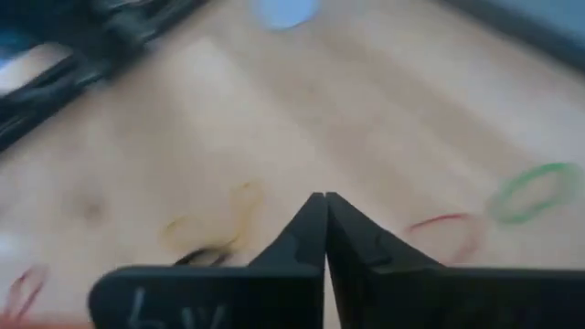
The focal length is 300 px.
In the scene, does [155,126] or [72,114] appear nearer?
[155,126]

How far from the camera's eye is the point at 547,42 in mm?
310

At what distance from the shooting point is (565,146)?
10.66 inches

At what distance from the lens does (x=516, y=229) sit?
9.92 inches

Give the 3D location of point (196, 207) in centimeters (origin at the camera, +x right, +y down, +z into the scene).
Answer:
(-10.5, 5.0, 32.9)

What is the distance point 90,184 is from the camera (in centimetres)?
37.6

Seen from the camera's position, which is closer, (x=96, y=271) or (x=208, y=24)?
(x=96, y=271)

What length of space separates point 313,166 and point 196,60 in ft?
0.809

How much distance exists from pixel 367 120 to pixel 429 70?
0.094 metres

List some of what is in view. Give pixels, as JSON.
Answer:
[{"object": "far-middle bands", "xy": [442, 219]}]

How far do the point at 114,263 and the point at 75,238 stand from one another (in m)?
0.069

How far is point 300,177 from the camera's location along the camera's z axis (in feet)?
1.042

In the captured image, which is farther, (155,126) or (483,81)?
(155,126)

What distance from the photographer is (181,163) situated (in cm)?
35.9

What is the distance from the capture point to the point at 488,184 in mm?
272

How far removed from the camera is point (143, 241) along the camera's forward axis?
12.86 inches

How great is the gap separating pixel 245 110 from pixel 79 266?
0.260 metres

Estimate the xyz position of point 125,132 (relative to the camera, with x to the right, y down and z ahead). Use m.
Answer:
(-0.224, -0.042, 0.401)
